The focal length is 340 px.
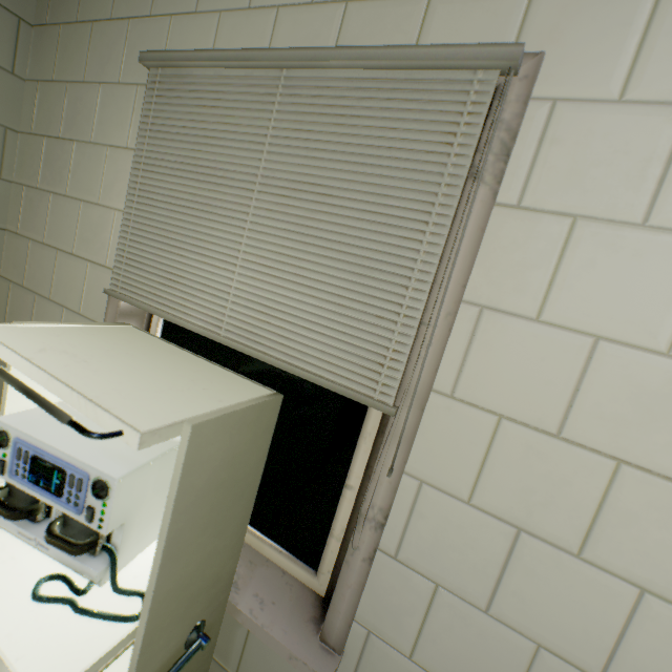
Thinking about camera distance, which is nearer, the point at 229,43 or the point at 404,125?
the point at 404,125

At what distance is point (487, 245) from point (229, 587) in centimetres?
111

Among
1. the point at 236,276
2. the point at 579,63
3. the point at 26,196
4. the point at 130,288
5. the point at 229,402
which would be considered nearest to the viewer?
the point at 229,402

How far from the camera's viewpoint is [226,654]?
4.04 feet

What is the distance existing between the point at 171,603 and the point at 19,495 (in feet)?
1.32

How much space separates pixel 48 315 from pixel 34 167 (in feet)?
2.45

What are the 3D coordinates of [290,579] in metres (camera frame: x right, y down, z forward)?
(-0.17, 0.89, 1.22)

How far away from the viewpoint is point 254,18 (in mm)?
1119

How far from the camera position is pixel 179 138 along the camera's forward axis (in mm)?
1215

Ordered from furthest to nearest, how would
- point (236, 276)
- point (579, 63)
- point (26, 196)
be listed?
point (26, 196), point (236, 276), point (579, 63)

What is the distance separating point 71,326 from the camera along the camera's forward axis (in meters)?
0.88

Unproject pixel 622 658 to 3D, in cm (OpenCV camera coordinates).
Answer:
(64, 73, 76)

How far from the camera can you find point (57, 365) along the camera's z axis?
0.64 m

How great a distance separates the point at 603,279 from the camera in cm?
75

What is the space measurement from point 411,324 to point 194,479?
608 mm

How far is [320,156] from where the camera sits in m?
0.99

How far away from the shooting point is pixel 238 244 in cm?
112

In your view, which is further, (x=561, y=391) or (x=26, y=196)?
(x=26, y=196)

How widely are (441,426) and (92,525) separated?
0.81 m

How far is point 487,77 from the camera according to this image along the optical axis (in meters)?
0.80

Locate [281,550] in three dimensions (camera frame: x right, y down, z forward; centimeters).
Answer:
(-20, 80, 126)

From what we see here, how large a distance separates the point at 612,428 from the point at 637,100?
72 centimetres

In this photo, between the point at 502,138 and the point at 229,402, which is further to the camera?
the point at 502,138
